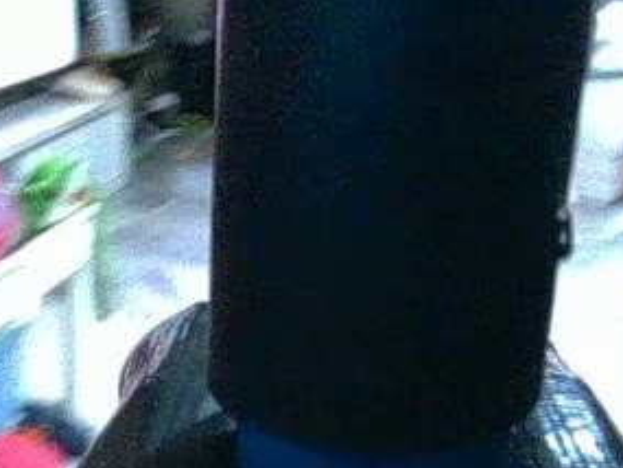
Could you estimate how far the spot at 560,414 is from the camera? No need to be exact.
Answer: approximately 66 mm
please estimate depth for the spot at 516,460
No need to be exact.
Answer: approximately 63 mm
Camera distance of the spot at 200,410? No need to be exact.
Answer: approximately 63 mm
